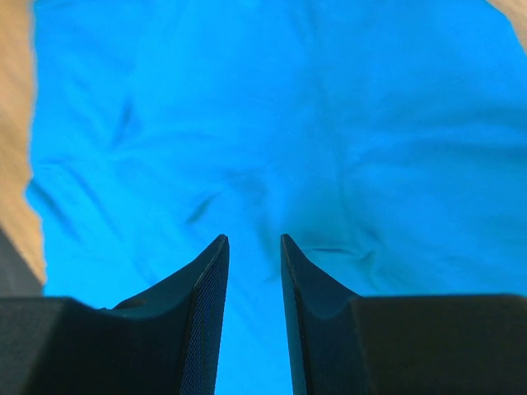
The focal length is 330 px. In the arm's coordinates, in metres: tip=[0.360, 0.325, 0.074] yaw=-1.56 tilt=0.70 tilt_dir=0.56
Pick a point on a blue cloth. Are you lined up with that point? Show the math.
Blue cloth: pixel (356, 127)
Going straight down, the gripper lands at: (291, 209)
Error right in the image ≈ 0.036 m
Error up in the image ≈ 0.049 m
Image right, in the arm's axes = (cos(yaw), sin(yaw)) = (cos(-1.56), sin(-1.56)) = (0.011, -1.000)
Image up, in the arm's axes = (-sin(yaw), cos(yaw)) = (1.000, 0.011)
Move = error right × image right + error up × image up = 0.036 × (0.011, -1.000) + 0.049 × (1.000, 0.011) = (0.049, -0.035) m
Target = tip + move = (0.360, 0.325) + (0.049, -0.035) = (0.409, 0.290) m
Distance to move = √(0.049² + (-0.035)²) = 0.060 m
Lined up (within 0.02 m)? 0.060 ≥ 0.02, so no
